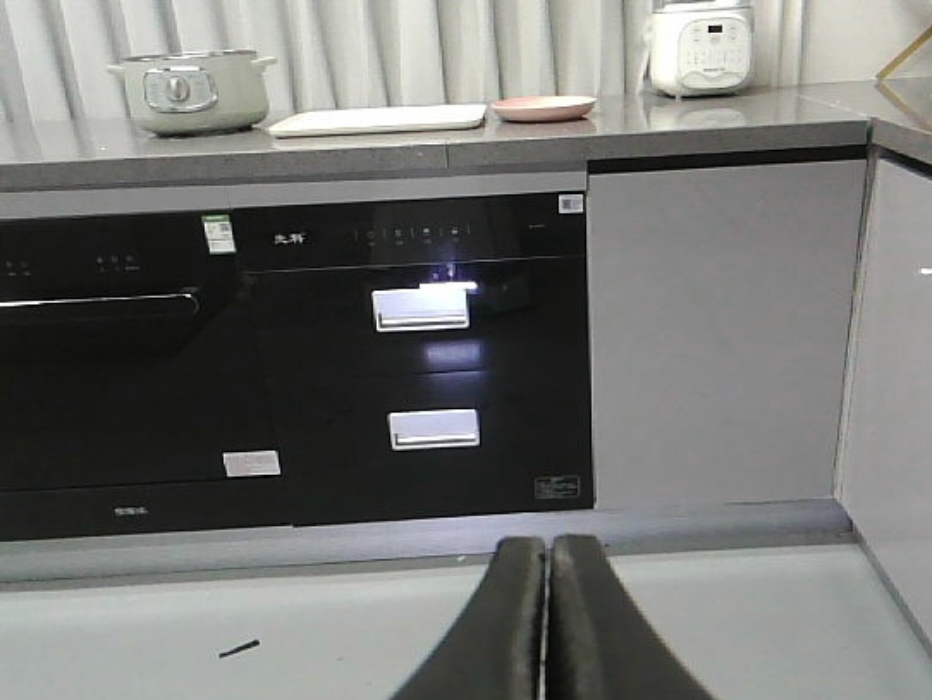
Q: Does the pot at (190, 93) fit in 0.08 meters of space side to side?
A: no
Q: How far is the white appliance at (700, 42) to the plate at (521, 107)? A rough figure will do.
A: The white appliance at (700, 42) and the plate at (521, 107) are 0.4 meters apart.
